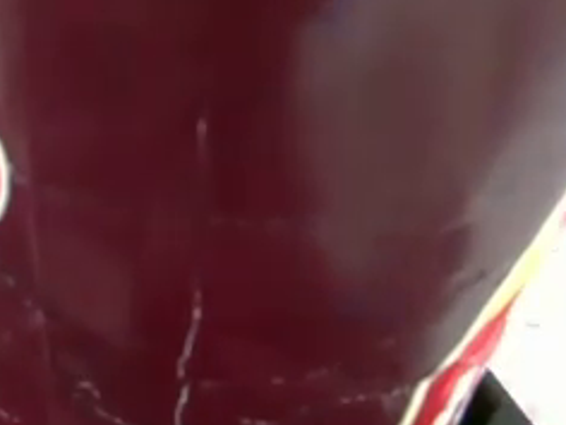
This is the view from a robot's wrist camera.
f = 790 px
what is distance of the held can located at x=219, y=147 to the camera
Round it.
The held can located at x=219, y=147 appears at a camera distance of 2 inches.
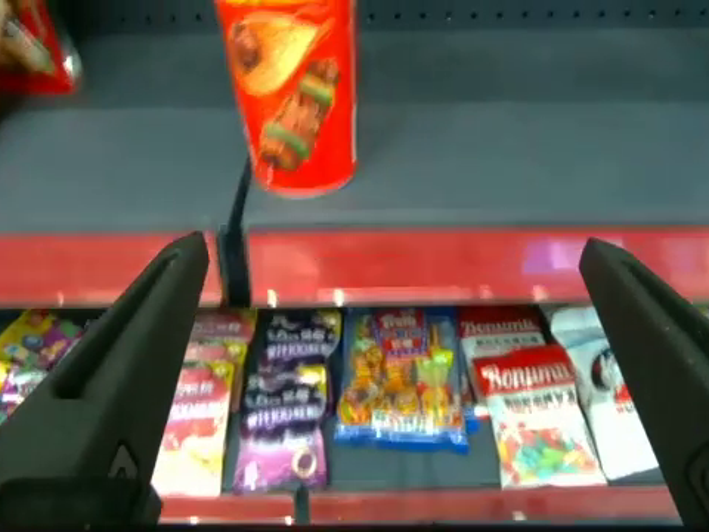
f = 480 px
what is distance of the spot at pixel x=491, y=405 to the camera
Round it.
The spot at pixel x=491, y=405 appears at a camera distance of 24 inches.
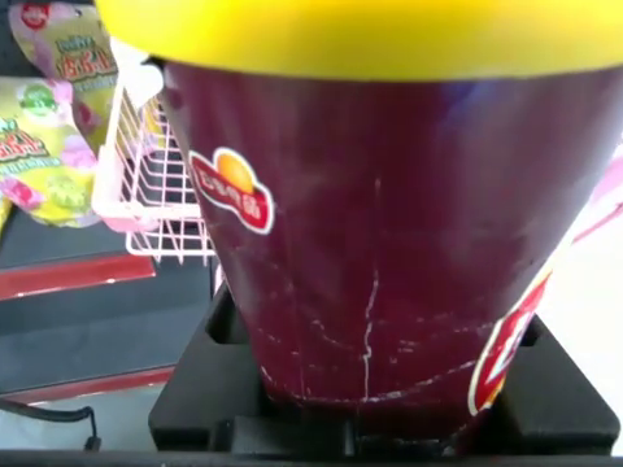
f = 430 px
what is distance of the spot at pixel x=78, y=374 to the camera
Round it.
The spot at pixel x=78, y=374 appears at a camera distance of 34 inches.
